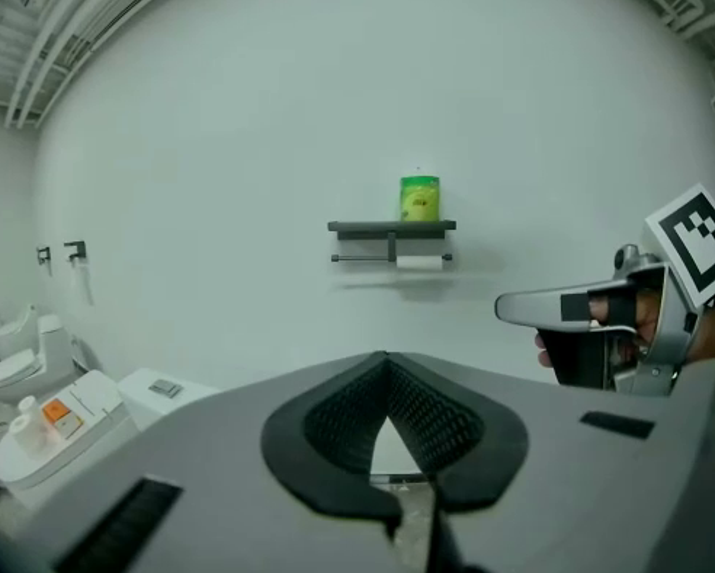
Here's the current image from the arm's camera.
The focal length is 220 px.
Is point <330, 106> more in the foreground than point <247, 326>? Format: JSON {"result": true}
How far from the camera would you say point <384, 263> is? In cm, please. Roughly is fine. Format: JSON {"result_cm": 57}
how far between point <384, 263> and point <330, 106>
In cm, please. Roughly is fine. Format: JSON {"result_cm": 46}
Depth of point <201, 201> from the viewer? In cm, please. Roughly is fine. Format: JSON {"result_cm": 60}
